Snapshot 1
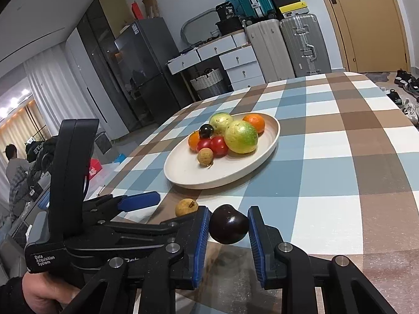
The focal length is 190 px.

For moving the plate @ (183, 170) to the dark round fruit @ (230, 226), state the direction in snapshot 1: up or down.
Down
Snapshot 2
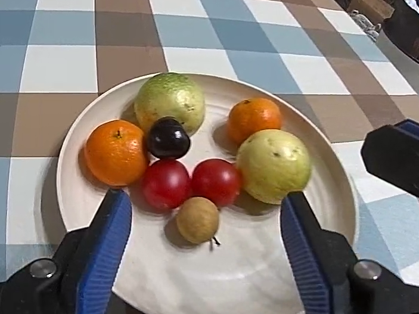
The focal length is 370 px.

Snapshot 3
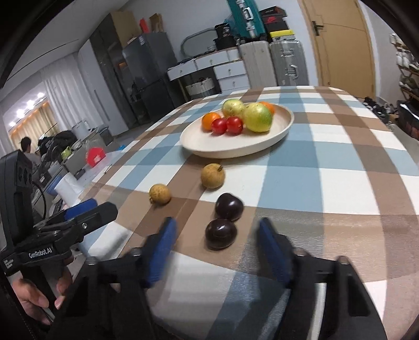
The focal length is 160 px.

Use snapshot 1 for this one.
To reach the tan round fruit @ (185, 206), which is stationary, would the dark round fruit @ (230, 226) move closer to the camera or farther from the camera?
Farther
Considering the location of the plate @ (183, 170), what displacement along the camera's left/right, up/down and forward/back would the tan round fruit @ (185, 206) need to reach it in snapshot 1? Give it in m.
Left 0.027 m, up 0.038 m and forward 0.109 m
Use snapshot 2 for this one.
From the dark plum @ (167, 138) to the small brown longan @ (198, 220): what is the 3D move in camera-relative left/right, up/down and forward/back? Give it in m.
Right 0.019 m, down 0.046 m and back 0.013 m
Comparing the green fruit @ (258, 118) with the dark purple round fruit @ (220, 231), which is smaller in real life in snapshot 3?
The dark purple round fruit
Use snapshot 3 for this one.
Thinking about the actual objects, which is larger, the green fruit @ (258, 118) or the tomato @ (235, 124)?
The green fruit
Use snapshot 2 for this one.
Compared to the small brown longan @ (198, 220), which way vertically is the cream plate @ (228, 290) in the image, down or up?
Down
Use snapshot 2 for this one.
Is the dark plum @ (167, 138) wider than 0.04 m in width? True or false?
False
